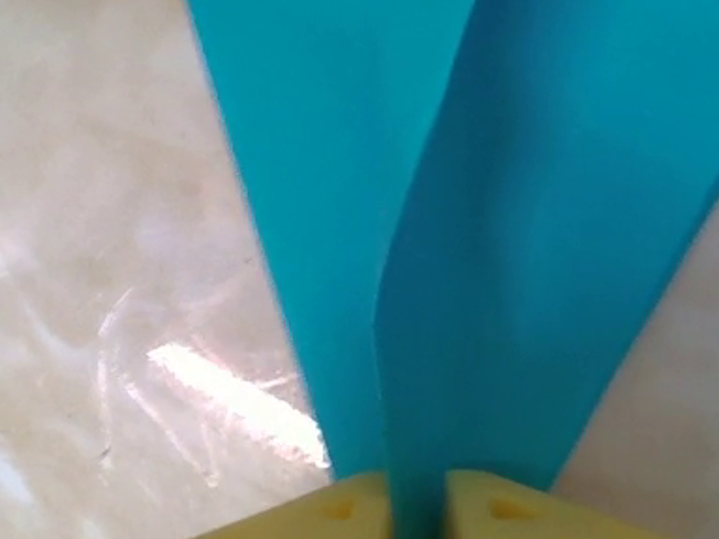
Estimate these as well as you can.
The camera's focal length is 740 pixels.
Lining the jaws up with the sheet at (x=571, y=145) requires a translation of 1.7 centimetres to the right and 4.4 centimetres up.
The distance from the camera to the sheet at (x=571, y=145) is 8.6 centimetres.
